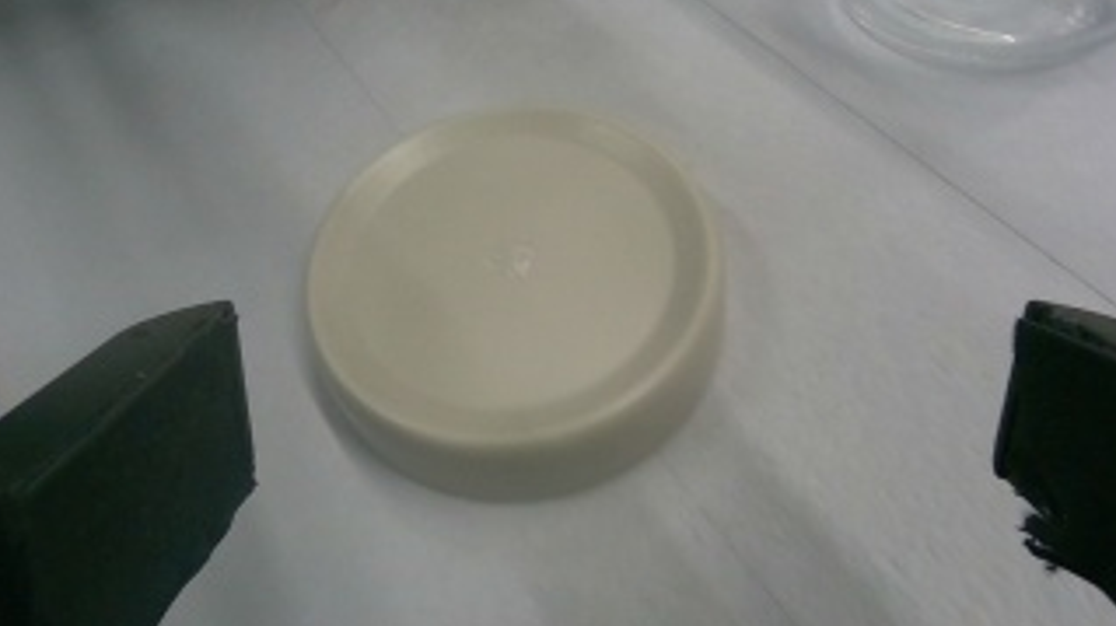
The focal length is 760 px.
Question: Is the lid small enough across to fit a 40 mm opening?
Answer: no

